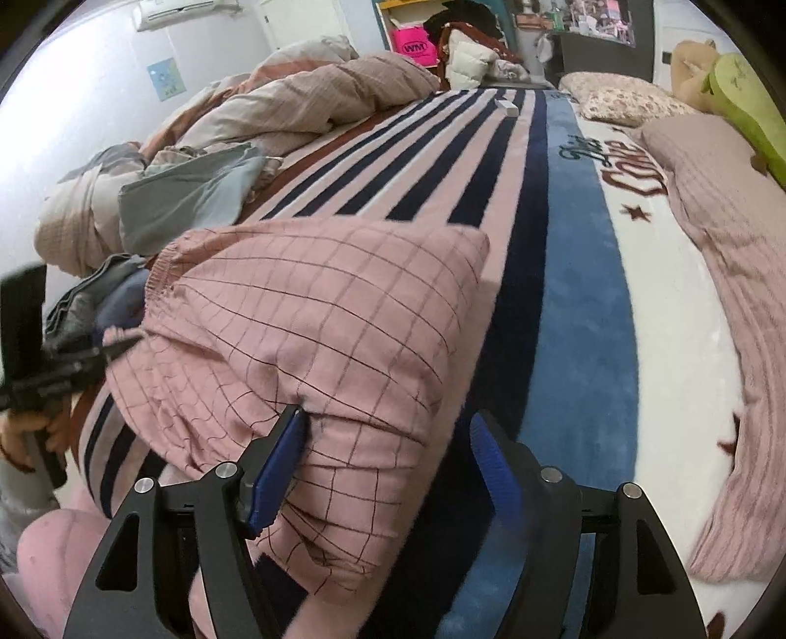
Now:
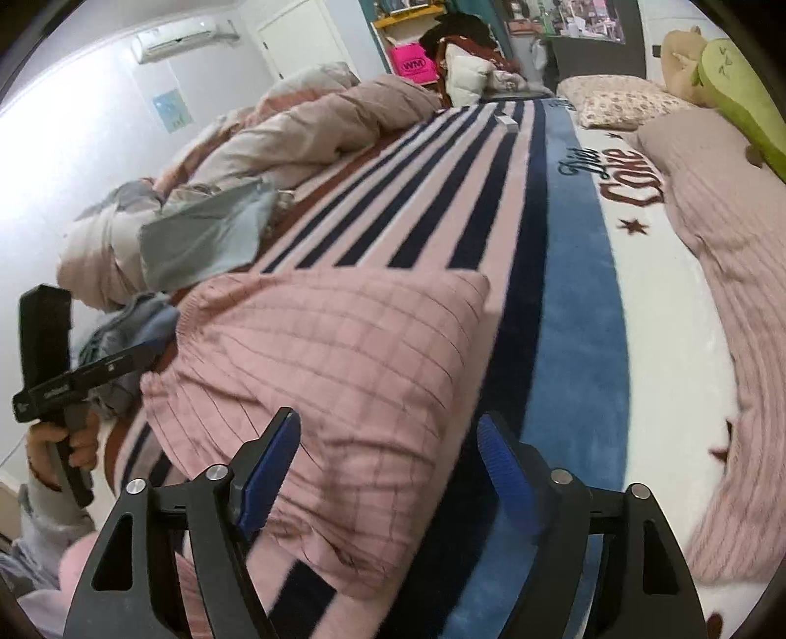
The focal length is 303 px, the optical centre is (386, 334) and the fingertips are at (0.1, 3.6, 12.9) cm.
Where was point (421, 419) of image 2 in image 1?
[410, 390]
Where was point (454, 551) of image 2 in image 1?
[446, 547]
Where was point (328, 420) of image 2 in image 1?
[300, 388]
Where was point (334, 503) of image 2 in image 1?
[304, 487]
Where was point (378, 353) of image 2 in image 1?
[360, 309]
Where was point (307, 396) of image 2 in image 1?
[278, 359]
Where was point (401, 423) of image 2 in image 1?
[386, 394]
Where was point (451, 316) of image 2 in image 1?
[448, 273]
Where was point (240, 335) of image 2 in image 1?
[210, 290]
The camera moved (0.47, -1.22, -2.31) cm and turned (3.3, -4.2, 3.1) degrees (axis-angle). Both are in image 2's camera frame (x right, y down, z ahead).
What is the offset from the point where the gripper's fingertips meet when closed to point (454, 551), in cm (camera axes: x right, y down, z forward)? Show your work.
Same point in image 1: (446, 547)
Lens distortion: large, but it has little effect on this depth
Without the rotation = (446, 547) rotated by (-3.3, 4.2, -3.1) degrees = (485, 574)
Shift in x = 485 − 454 = 31 px
Pixels from centre = 485 − 386 = 99 px
Depth = (focal length × move right − pixels from centre × move ahead) / shift = (303 × 0.47 − 99 × (-2.31)) / 31 = (142.41 − (-228.69)) / 31 = 371.1 / 31 = 12.0 cm
Right of the camera ≈ 3.4 cm
Down from the camera ≈ 10.9 cm
From the fingertips = (right, down, depth) − fingertips = (3.4, 10.9, 12.0) − (0.1, 3.6, 12.9) = (3.3, 7.3, -0.9) cm
Between the fingers? no
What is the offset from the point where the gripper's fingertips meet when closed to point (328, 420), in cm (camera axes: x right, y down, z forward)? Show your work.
Same point in image 1: (300, 388)
Lens distortion: too large to triangulate
Estimated depth ≈ 13.3 cm
Right of the camera ≈ -2.7 cm
Down from the camera ≈ 4.0 cm
From the fingertips = (right, down, depth) − fingertips = (-2.7, 4.0, 13.3) − (0.1, 3.6, 12.9) = (-2.8, 0.4, 0.4) cm
Between the fingers? maybe
